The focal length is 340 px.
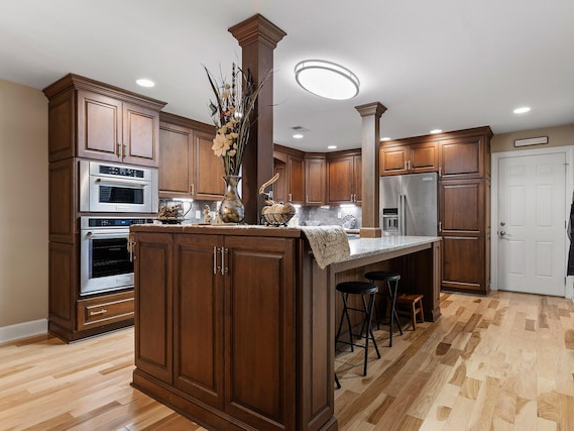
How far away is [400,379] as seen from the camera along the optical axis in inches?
92.1

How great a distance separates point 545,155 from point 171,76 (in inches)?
199

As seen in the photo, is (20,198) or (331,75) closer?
(331,75)

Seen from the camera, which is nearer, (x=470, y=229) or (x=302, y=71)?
(x=302, y=71)

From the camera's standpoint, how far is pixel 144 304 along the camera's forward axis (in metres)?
2.23

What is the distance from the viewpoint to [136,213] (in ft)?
11.8

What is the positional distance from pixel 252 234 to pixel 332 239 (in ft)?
1.21

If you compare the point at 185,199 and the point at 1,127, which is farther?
the point at 185,199

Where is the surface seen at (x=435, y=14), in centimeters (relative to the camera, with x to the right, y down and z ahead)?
(94, -127, 215)

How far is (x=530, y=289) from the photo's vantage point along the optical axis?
16.3 feet

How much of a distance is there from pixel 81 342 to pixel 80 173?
5.06ft

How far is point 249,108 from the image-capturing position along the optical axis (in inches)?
81.4

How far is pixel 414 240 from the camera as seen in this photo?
10.7 feet

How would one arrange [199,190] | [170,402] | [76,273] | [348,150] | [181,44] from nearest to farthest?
1. [170,402]
2. [181,44]
3. [76,273]
4. [199,190]
5. [348,150]

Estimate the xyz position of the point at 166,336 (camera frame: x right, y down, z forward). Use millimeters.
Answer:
(-712, 720, 2066)

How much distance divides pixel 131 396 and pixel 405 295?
108 inches

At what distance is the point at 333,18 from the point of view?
2.20 m

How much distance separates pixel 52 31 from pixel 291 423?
2.84 metres

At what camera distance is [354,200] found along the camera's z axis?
6.31 meters

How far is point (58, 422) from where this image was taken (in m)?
1.92

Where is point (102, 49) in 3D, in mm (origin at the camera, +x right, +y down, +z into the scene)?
(-1401, -1258, 2652)

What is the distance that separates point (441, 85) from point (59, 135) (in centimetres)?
372

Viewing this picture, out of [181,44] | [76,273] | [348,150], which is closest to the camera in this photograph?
[181,44]
